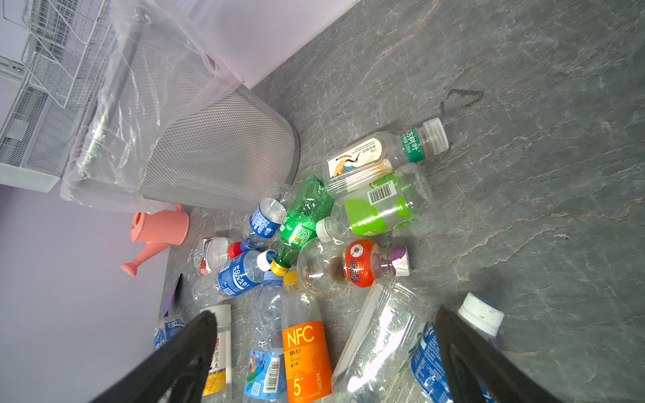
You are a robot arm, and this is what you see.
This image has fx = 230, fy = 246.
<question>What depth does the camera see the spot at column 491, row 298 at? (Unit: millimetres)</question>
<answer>about 231 millimetres</answer>
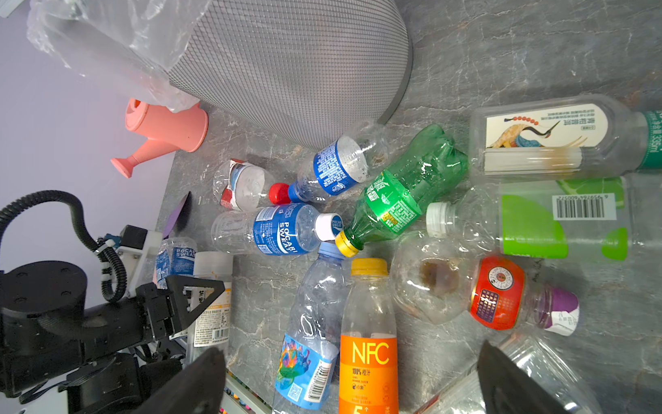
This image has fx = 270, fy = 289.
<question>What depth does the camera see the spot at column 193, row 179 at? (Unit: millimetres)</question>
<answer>about 624 millimetres</answer>
